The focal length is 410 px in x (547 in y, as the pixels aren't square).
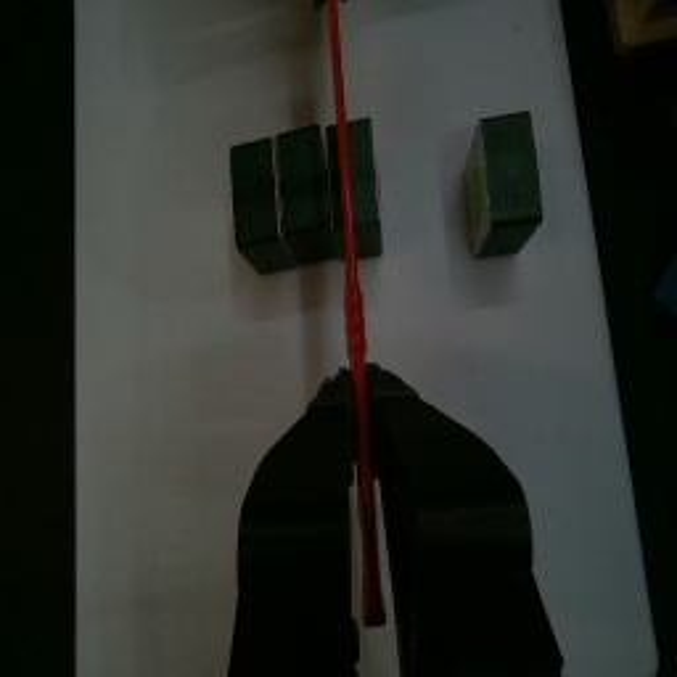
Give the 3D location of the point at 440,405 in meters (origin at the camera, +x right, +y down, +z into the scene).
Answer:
(0.048, 0.024, 0.200)

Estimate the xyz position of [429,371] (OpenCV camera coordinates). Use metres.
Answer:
(0.043, 0.012, 0.203)

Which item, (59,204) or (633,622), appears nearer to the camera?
(633,622)

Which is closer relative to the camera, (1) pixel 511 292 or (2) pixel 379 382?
(2) pixel 379 382

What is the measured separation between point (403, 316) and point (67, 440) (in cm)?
18.8

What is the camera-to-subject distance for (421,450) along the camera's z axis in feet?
0.28

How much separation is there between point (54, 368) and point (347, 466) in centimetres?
21.7

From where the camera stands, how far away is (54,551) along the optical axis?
21.8 centimetres

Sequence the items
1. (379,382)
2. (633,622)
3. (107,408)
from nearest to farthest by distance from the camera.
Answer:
(379,382) < (633,622) < (107,408)

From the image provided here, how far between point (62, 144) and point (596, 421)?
313 mm

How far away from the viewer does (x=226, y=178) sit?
0.751 feet

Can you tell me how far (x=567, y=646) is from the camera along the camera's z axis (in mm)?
182

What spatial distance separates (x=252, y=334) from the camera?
217 mm

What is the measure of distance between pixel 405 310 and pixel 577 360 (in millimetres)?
83

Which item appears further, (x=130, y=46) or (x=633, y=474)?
(x=130, y=46)

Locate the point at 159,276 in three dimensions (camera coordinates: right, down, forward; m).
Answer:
(-0.100, -0.026, 0.227)

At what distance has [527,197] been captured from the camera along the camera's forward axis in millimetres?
168

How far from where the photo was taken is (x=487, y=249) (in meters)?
0.20

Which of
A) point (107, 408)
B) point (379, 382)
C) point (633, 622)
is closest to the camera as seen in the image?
point (379, 382)

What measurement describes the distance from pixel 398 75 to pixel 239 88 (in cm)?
9.0

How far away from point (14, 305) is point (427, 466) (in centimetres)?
26.0

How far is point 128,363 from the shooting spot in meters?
0.22

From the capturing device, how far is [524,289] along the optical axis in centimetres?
20.2
